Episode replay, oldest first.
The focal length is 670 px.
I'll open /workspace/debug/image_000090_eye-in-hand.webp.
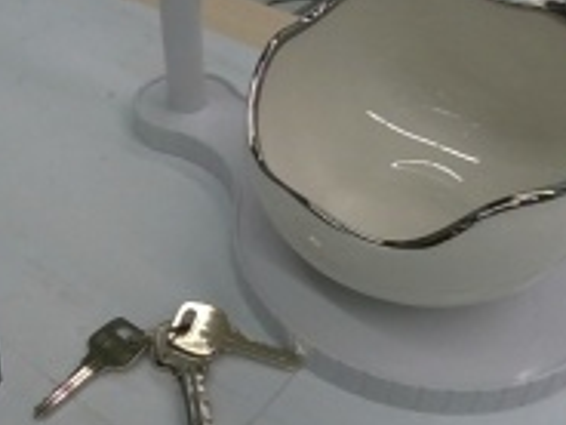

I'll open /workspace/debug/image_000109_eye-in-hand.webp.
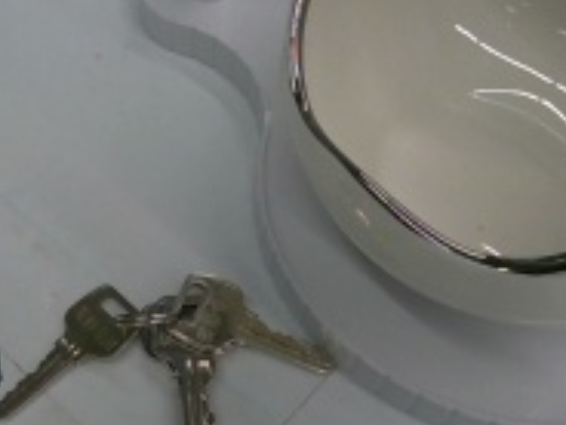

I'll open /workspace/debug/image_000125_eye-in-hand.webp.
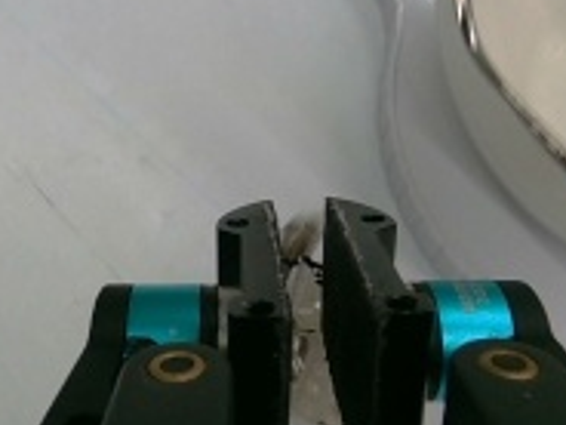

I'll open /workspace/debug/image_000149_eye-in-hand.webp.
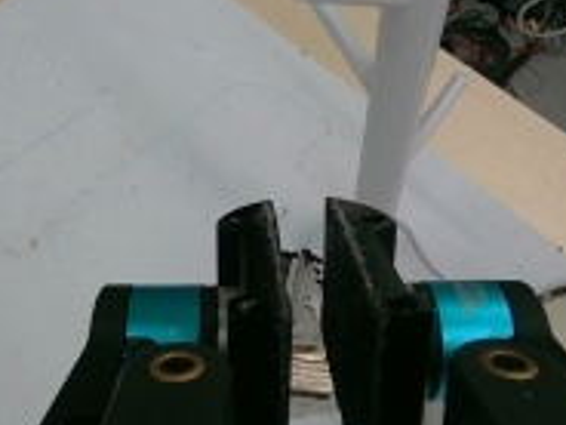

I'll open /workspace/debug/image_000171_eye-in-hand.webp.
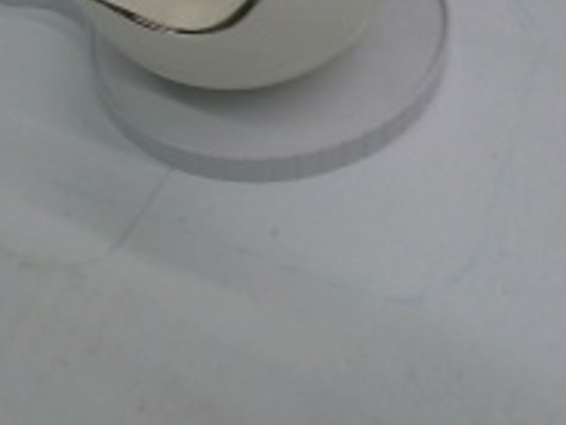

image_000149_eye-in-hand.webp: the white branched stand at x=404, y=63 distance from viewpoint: 220mm
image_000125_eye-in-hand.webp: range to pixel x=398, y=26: 215mm
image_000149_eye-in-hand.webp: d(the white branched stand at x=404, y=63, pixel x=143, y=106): 242mm
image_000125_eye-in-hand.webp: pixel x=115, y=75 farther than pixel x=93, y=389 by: 147mm
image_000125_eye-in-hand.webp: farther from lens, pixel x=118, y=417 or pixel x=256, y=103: pixel x=256, y=103
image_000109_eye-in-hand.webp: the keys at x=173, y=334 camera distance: 200mm
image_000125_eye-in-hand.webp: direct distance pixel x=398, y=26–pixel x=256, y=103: 50mm
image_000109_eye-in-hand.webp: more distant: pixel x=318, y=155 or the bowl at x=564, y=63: the bowl at x=564, y=63
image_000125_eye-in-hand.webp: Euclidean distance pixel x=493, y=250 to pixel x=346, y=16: 92mm
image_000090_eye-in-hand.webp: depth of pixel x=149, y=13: 453mm
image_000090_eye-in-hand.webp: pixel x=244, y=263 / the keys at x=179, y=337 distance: 44mm
